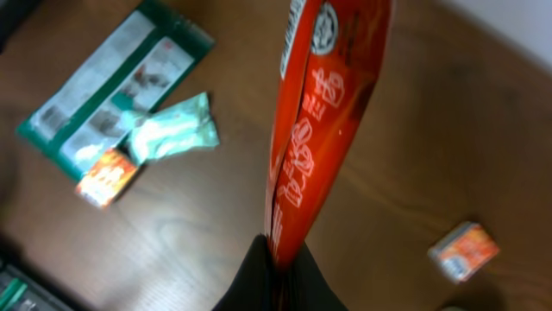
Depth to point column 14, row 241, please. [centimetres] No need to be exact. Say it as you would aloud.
forty-three centimetres

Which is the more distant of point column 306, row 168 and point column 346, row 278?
point column 346, row 278

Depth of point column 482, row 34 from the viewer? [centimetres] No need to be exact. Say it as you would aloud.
forty-five centimetres

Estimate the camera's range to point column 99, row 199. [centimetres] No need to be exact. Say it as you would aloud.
forty-one centimetres

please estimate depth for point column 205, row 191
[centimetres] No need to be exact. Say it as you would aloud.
forty-four centimetres

